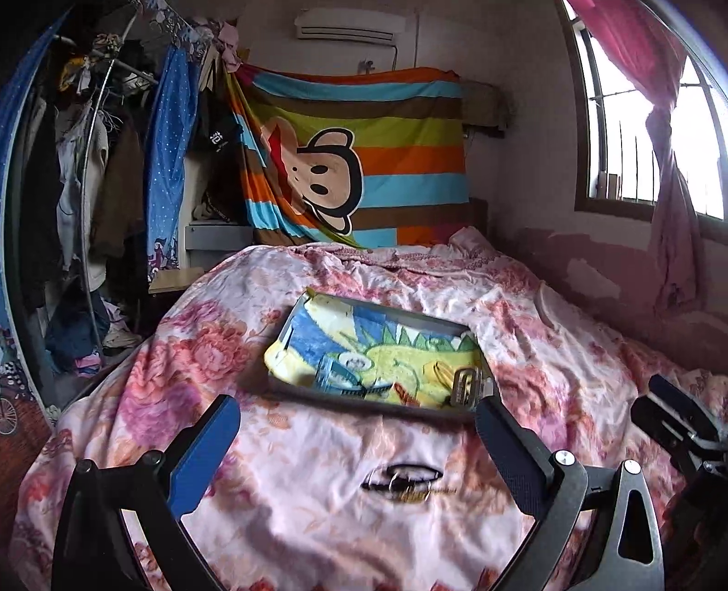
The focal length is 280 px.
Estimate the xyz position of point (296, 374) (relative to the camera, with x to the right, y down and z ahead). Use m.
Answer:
(-0.097, 0.113, 0.391)

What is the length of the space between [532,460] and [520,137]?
2173 millimetres

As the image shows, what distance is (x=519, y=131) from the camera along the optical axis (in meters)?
1.549

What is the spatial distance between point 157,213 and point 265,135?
2.673 feet

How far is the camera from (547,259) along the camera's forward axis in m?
1.365

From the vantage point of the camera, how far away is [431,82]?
1.575m

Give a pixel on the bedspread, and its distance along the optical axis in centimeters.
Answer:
[317,526], 19.5 centimeters

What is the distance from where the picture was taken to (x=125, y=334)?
35.43 inches

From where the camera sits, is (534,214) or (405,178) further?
(405,178)

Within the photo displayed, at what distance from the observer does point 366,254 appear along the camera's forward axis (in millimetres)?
1550

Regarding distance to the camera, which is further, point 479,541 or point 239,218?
point 239,218

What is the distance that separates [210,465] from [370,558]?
0.173m

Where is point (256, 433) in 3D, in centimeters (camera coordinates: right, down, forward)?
(-12.4, 15.7, 28.3)

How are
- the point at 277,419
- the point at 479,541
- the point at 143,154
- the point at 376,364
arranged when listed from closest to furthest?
the point at 479,541
the point at 277,419
the point at 376,364
the point at 143,154

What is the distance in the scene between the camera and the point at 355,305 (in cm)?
57.5

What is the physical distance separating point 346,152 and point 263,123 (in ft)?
1.770

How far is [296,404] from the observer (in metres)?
0.347

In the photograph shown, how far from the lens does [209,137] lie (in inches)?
41.96
